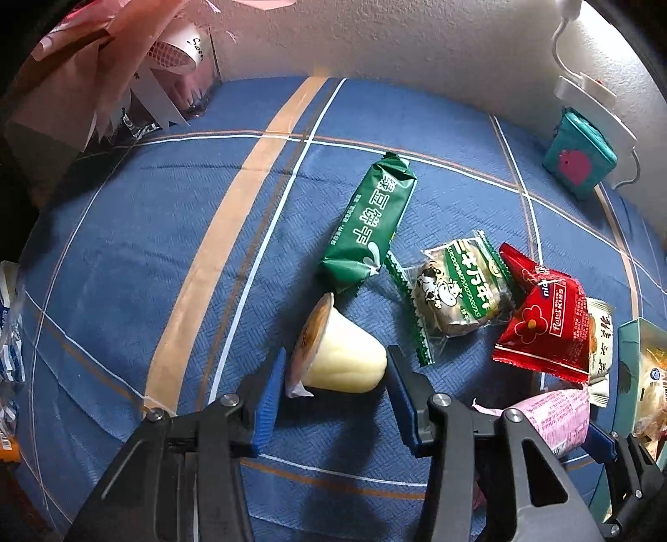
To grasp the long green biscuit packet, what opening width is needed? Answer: That'd be about 2.5 cm.
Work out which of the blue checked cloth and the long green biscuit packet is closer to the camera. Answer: The long green biscuit packet is the nearer one.
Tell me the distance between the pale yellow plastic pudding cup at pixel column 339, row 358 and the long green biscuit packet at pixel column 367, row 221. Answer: Just about 6.1 cm.
